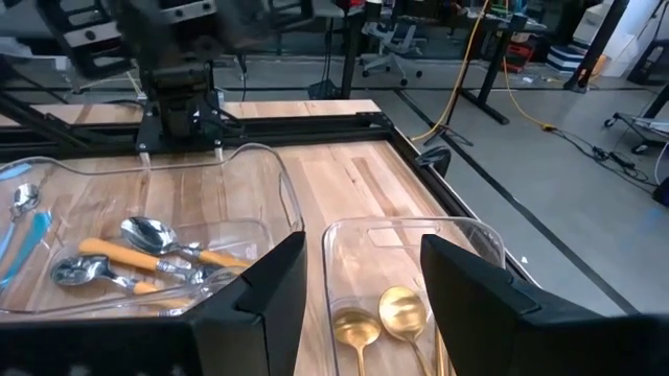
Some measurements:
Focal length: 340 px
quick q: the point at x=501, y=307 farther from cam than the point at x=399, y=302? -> Nope.
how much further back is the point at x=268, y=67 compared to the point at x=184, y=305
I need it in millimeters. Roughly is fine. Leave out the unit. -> 2858
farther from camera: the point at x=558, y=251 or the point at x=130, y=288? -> point at x=558, y=251
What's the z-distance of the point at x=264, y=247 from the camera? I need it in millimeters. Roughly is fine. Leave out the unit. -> 406
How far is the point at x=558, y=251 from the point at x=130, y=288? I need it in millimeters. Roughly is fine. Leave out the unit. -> 1963
